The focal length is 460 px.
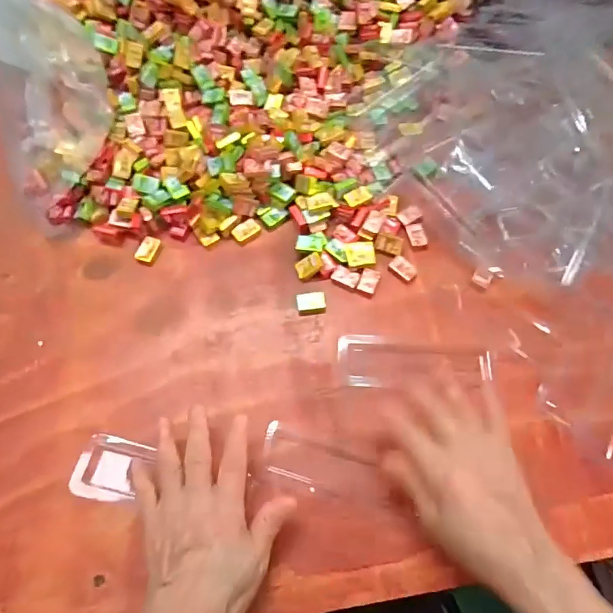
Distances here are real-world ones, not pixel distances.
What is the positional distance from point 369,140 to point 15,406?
16.92 inches

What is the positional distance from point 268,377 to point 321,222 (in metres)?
0.165

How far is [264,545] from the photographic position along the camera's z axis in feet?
1.028

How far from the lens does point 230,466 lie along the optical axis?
0.331 meters

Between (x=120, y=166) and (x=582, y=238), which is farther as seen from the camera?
(x=120, y=166)

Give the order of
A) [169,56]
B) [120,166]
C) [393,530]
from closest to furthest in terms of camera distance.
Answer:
[393,530], [120,166], [169,56]

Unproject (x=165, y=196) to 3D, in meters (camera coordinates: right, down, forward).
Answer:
(-0.138, -0.107, 0.452)

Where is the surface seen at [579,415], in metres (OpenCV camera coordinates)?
(0.234, 0.093, 0.394)

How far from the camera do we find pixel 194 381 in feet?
1.315

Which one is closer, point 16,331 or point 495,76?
point 16,331

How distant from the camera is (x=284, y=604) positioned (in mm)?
339

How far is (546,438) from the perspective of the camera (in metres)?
0.385

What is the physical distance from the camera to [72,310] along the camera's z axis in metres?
0.432

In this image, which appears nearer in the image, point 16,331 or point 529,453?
point 529,453

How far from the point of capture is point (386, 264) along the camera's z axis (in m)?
0.446

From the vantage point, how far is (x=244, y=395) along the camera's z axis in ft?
1.306

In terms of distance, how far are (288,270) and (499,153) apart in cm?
25.0

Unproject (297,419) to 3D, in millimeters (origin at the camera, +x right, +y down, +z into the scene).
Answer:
(-7, 94, 385)

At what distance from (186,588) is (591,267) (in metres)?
0.419

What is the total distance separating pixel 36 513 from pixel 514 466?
35.4 centimetres

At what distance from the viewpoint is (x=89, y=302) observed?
43.4 centimetres

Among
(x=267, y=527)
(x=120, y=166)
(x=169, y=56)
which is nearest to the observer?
(x=267, y=527)
